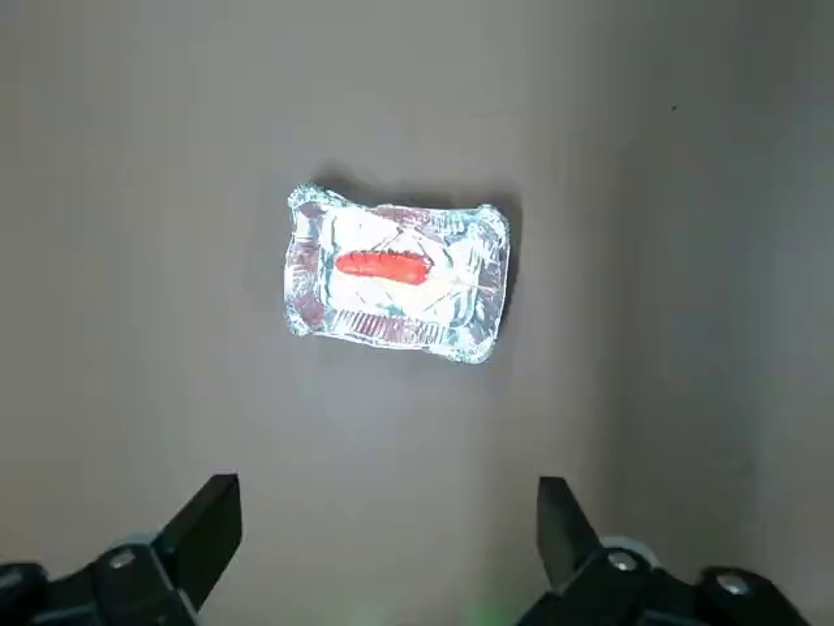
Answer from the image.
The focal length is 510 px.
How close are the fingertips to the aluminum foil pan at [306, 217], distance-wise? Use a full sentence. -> Measured at the fingertips, my distance to the aluminum foil pan at [306, 217] is 41.2 cm.
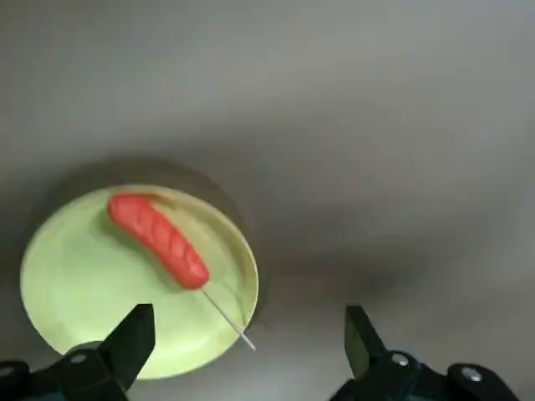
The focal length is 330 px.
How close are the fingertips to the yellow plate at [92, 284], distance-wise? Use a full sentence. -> Measured at the fingertips, my distance to the yellow plate at [92, 284] is 18.5 cm.
